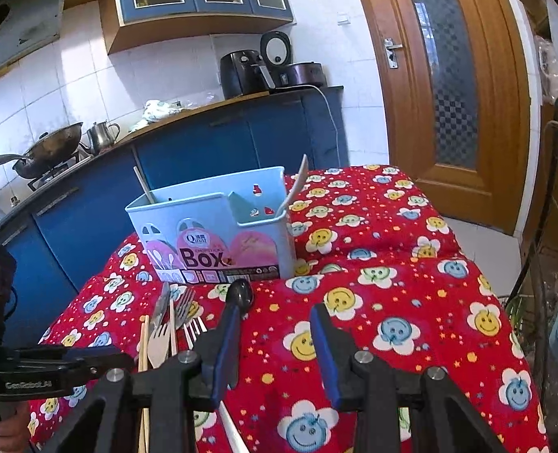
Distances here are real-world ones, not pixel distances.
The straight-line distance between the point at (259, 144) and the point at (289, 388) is 99 cm.
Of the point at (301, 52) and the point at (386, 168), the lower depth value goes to the point at (386, 168).
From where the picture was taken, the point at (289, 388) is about 15 cm away.
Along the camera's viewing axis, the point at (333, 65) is 129 cm out.
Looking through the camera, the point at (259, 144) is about 102 cm away.
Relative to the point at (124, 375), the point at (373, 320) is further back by 13 cm.
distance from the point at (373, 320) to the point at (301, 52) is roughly 170 cm
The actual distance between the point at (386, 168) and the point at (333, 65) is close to 119 cm.
